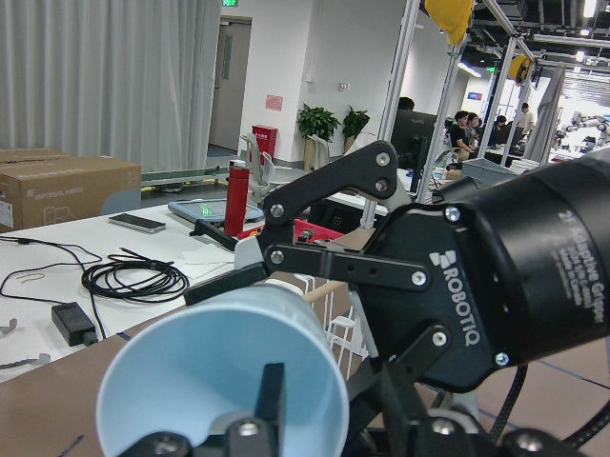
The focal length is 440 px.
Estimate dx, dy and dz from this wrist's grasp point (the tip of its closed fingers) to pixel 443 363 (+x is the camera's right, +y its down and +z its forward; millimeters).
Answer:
(44, -3, 21)

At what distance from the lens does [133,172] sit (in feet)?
10.678

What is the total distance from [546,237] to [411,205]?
5.1 cm

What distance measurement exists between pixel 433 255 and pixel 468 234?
0.016m

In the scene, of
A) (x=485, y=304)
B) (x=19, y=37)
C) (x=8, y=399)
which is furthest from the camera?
(x=19, y=37)

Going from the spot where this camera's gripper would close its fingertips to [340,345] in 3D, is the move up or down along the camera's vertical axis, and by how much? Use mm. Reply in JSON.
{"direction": "down", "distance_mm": 143}

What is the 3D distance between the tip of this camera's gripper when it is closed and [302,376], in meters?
0.042

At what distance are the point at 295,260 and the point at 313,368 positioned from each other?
5.2 centimetres

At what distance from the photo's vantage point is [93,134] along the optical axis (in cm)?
371.2

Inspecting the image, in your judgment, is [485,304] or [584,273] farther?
[485,304]

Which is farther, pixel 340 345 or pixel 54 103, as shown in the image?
pixel 54 103

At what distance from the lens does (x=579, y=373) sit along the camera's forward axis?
0.822 metres

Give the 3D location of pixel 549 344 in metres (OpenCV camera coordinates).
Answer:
(0.090, 0.042, 0.164)

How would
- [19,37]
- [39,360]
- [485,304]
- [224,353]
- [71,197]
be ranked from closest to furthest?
[485,304] → [224,353] → [39,360] → [71,197] → [19,37]

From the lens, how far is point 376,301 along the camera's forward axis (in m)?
0.182

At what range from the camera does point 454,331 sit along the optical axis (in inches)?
7.11

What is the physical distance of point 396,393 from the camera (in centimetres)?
14.0

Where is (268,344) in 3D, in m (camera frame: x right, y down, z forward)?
(-0.019, 0.056, 0.217)

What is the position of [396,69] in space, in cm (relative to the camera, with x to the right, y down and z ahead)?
(26.7, -48.4, 133.3)

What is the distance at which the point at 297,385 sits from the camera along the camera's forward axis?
198mm

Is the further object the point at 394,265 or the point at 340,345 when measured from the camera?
the point at 340,345

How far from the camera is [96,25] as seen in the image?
3468mm

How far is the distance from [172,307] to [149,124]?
3.567m

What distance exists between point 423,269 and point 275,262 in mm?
59

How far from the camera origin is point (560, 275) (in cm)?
15.6

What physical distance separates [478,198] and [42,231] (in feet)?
4.324

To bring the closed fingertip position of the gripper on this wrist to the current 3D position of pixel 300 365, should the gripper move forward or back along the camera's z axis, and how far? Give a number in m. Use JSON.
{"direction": "forward", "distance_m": 0.044}
